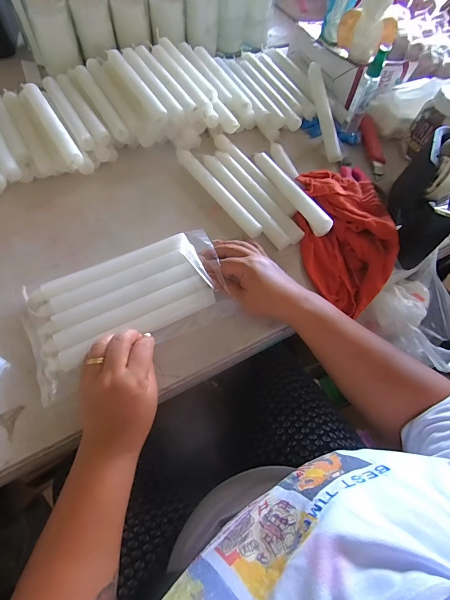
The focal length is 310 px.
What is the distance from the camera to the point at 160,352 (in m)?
0.360

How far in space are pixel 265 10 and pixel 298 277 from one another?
0.655 m

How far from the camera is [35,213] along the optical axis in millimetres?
452

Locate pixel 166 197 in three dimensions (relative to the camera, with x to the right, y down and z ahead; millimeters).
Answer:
(-89, -155, 475)

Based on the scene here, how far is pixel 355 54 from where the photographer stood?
590mm

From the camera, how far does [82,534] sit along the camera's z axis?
26.5 cm

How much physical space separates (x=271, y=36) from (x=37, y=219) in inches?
27.66

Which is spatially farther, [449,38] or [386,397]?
[449,38]

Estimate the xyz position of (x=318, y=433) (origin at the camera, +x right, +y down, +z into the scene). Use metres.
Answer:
(0.136, 0.194, 0.454)

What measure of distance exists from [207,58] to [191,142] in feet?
0.627

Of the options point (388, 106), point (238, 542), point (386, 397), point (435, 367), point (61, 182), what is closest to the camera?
point (238, 542)

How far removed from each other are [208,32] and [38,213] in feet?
1.702

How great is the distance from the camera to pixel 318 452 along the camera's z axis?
16.98 inches

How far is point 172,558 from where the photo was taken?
1.199ft

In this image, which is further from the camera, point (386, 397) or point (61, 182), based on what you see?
point (61, 182)

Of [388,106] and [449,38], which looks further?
[449,38]

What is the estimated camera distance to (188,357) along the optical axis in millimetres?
368

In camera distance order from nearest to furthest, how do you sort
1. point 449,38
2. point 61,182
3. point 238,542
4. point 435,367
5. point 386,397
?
point 238,542
point 386,397
point 435,367
point 61,182
point 449,38

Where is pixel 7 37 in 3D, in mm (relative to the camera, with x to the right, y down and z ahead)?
(-452, -545, 649)

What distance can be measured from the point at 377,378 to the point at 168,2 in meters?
0.761

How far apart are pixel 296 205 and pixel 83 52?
0.539m

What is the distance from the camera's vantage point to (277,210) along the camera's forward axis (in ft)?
1.475

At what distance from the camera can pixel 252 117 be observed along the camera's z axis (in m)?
0.547
